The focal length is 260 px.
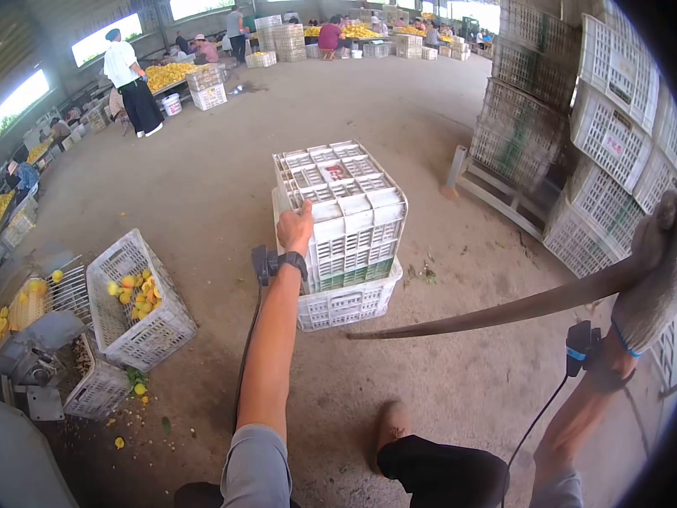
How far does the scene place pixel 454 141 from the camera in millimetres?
1861

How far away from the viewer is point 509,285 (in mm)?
1027

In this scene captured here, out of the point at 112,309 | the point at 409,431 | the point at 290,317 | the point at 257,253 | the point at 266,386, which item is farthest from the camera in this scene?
the point at 112,309

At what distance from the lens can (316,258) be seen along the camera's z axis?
62.2 centimetres

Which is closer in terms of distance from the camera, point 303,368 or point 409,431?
point 409,431

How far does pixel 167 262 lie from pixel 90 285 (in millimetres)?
441

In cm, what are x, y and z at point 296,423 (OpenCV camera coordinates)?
(-12.3, 56.3, 72.3)

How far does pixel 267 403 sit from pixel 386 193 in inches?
20.04

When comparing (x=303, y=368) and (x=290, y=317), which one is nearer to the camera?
(x=290, y=317)

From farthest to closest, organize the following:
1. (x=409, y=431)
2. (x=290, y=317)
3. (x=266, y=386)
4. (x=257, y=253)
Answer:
(x=409, y=431) → (x=257, y=253) → (x=290, y=317) → (x=266, y=386)

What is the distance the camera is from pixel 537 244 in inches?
44.54

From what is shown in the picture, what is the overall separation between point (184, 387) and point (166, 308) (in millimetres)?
333

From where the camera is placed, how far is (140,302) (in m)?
0.924

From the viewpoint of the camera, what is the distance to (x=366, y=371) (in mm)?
813

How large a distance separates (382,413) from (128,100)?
352.0 centimetres

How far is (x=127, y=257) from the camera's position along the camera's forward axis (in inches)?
36.76

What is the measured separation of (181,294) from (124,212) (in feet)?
3.200

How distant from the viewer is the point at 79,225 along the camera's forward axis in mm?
1289

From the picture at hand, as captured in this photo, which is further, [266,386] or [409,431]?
[409,431]

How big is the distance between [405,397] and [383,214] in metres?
0.598

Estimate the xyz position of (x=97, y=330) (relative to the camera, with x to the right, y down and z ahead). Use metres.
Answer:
(-0.845, 0.276, 0.593)

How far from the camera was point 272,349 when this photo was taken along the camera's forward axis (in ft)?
1.057

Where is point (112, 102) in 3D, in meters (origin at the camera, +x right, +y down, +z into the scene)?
(-2.841, -2.032, 1.961)
